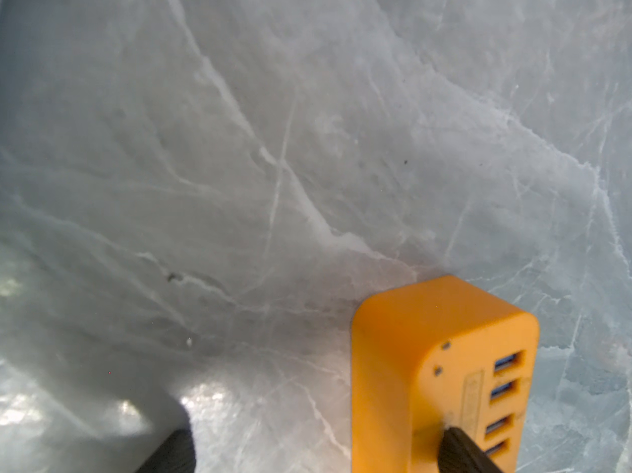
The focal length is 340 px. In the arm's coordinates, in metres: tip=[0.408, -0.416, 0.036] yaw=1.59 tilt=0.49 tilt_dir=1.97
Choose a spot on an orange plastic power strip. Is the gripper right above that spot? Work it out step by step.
Orange plastic power strip: pixel (446, 345)
Going straight down, the gripper lands at: (295, 406)
Offset right in the image ~ 0.030 m
Offset up in the image ~ 0.030 m
Image right, in the arm's axes = (cos(yaw), sin(yaw)) = (cos(1.59), sin(1.59)) = (-0.019, 1.000)
Image up, in the arm's axes = (-sin(yaw), cos(yaw)) = (-1.000, -0.019)
Move = offset right * image right + offset up * image up = 0.030 * (-0.019, 1.000) + 0.030 * (-1.000, -0.019) = (-0.031, 0.029) m
New position = tip + move = (0.408, -0.416) + (-0.031, 0.029) = (0.377, -0.387) m
Length of the move = sqrt((-0.031)**2 + 0.029**2) = 0.042 m
Lined up (within 0.02 m)? 0.042 >= 0.02, so no
